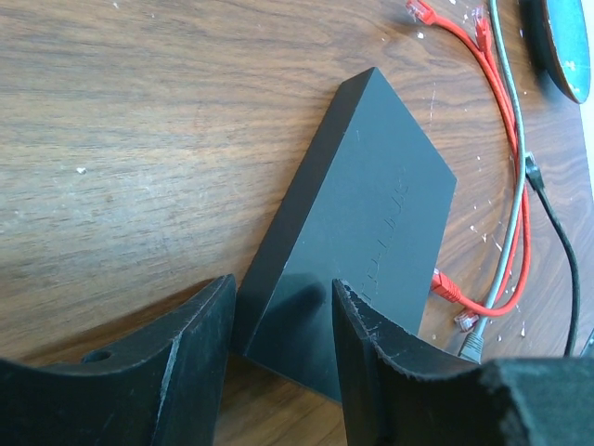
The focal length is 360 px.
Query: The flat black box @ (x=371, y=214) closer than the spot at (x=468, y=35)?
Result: Yes
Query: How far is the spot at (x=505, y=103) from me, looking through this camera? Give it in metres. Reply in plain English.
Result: From the viewpoint of this photo, the spot at (x=505, y=103) is 0.363 m away.
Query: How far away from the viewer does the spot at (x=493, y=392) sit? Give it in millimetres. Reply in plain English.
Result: The estimated depth of the spot at (x=493, y=392) from the camera is 33 mm.
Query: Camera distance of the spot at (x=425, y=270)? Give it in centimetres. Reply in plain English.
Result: In this image, the depth of the spot at (x=425, y=270) is roughly 20.3 cm.
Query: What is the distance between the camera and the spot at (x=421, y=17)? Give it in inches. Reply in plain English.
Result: From where the picture was taken, the spot at (x=421, y=17) is about 9.4 in away.
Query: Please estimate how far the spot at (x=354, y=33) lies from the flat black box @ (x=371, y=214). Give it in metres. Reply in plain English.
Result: Taking depth into account, the spot at (x=354, y=33) and the flat black box @ (x=371, y=214) are 0.121 m apart.
